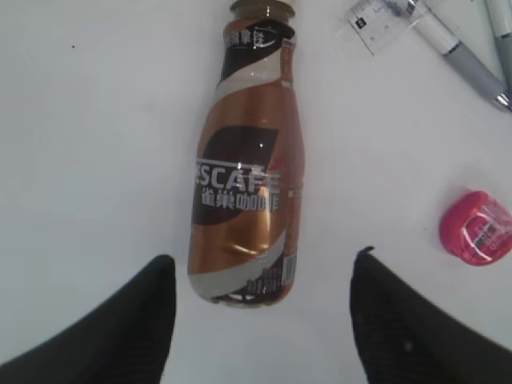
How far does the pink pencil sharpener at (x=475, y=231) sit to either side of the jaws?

Right: 0.126 m

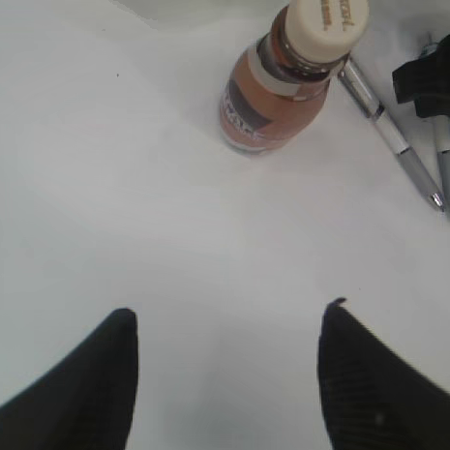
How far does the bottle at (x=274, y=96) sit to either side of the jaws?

Right: 0.025 m

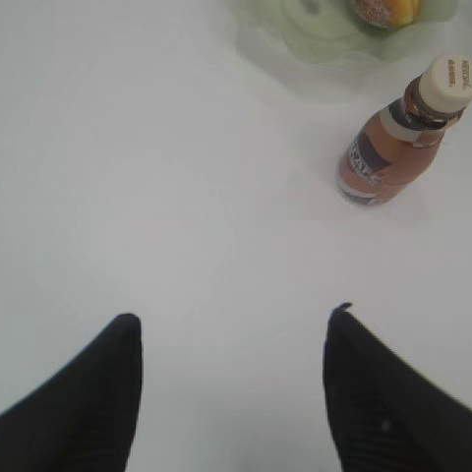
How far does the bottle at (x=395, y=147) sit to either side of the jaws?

Right: 0.115 m

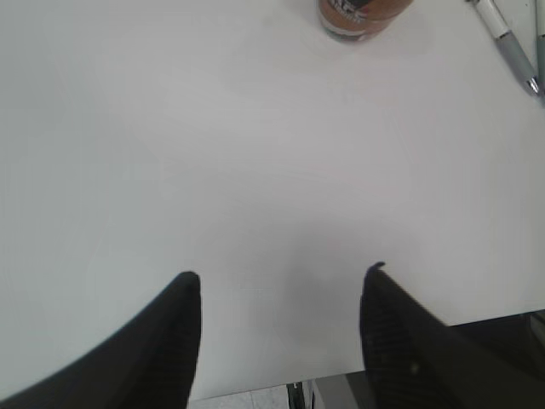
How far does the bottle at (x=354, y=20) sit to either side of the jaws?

Right: 0.049 m

